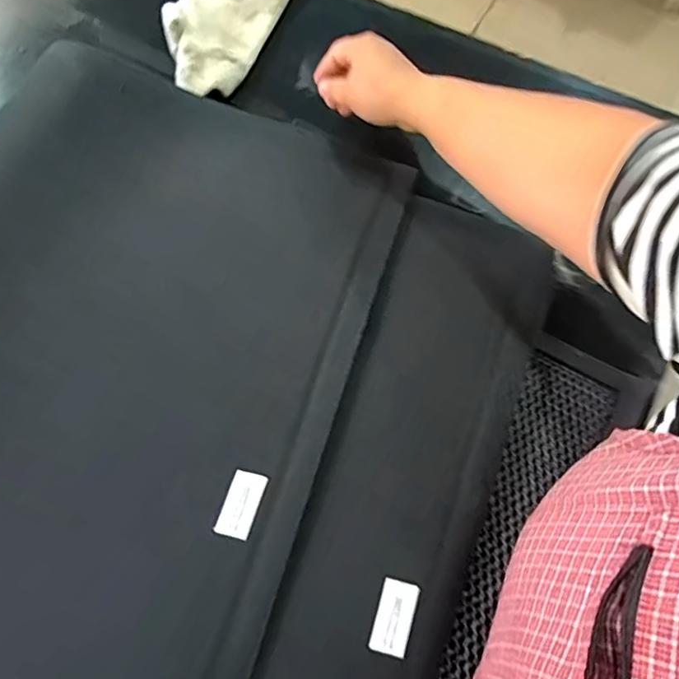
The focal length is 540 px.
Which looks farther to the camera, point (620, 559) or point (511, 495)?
point (511, 495)

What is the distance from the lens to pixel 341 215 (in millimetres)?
574

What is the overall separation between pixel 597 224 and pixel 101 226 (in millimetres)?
460

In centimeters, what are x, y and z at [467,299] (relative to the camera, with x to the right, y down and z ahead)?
(12.3, -3.8, 50.7)

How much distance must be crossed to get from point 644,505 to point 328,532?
0.844ft

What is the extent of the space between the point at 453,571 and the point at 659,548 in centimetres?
23.6

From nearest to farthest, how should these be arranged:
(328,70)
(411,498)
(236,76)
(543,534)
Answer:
(543,534) → (411,498) → (328,70) → (236,76)

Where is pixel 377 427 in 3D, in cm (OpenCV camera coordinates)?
(3.3, 7.6, 46.3)

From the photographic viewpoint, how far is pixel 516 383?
48.8 cm

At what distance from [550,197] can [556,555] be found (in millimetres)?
257

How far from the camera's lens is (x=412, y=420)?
46.8 cm

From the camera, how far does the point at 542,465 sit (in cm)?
46.1

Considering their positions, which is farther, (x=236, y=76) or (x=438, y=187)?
(x=236, y=76)

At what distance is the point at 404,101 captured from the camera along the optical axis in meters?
0.483

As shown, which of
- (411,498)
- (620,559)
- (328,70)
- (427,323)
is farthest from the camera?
(328,70)

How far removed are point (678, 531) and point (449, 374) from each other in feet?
0.903

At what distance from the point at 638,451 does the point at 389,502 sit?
0.217 metres

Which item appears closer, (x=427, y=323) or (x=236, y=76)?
(x=427, y=323)

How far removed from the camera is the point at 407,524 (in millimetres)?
439

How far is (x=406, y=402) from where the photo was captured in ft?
1.551

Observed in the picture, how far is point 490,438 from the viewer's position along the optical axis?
469 mm

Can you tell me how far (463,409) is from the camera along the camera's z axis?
0.476 m

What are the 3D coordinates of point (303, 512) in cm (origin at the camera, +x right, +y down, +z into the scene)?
(-2.8, 14.0, 44.2)
